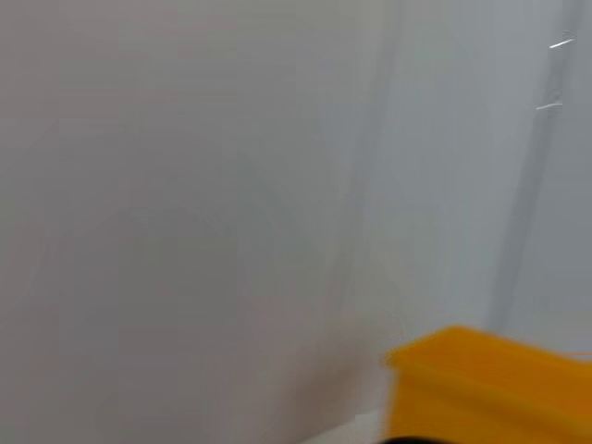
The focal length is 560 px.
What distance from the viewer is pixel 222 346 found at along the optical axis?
42.4 centimetres

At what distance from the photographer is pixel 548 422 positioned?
368 millimetres

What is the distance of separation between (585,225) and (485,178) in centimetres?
19.8

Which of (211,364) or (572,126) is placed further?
(572,126)

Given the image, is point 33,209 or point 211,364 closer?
point 33,209

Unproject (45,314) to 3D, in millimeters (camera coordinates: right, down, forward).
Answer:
(-136, 50, 318)

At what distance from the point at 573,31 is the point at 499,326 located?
1.369ft

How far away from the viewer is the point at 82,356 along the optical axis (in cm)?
34.0

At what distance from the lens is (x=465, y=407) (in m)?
0.397

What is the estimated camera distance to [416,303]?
0.626 metres

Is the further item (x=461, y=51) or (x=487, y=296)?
(x=487, y=296)

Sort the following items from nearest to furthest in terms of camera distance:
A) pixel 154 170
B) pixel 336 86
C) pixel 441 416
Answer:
1. pixel 154 170
2. pixel 441 416
3. pixel 336 86

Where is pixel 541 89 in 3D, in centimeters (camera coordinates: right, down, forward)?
(32.5, -17.5, 73.5)

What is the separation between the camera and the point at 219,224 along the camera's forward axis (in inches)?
15.61

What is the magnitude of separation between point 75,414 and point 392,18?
389mm

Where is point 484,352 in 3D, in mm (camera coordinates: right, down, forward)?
(175, 115, 510)

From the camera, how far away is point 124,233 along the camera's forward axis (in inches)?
13.51

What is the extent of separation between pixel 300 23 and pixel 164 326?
235 mm

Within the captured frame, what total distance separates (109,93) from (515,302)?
2.301 feet

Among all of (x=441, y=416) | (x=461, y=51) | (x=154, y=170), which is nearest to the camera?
(x=154, y=170)

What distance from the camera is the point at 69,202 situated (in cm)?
31.4

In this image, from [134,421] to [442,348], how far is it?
26.2 cm

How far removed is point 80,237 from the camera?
12.73 inches
